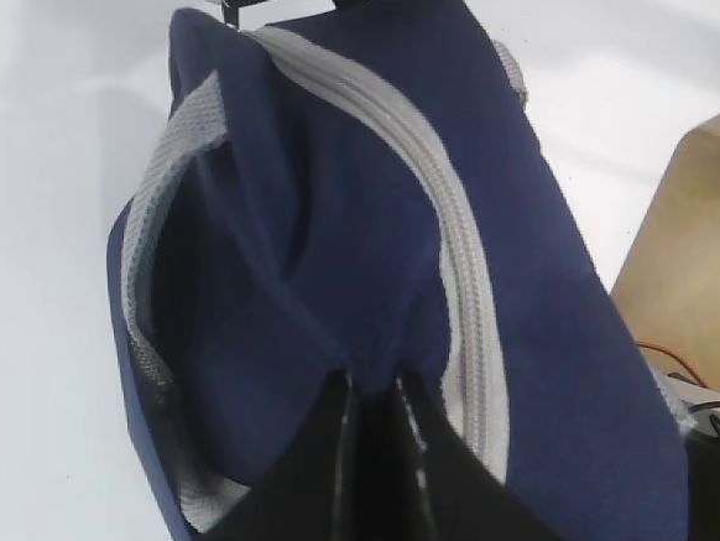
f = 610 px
### In this picture, how far from the camera is the spot at 709,362?
That's 1.228 meters.

### How far do you reckon the spot at 99,154 is from the spot at 256,539?
Around 0.373 meters.

### If I'm looking through this camera, how far away is the spot at 410,404?
The depth is 0.100 meters.

